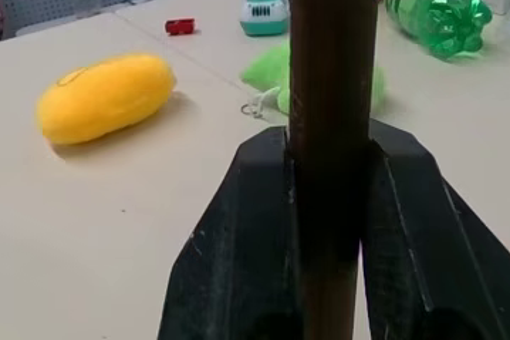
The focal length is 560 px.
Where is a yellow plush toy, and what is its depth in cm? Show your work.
Pixel: (110, 96)
Endpoints: (37, 122), (170, 72)
Apparent size = √((170 − 37)² + (122 − 72)²) = 142 px
Real size ≈ 10.7 cm
Depth = focal length × real size / apparent size = 560 × 10.7 / 142 = 42.2 cm
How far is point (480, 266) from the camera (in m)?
0.06
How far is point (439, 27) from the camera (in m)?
0.50
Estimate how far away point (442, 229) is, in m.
0.07
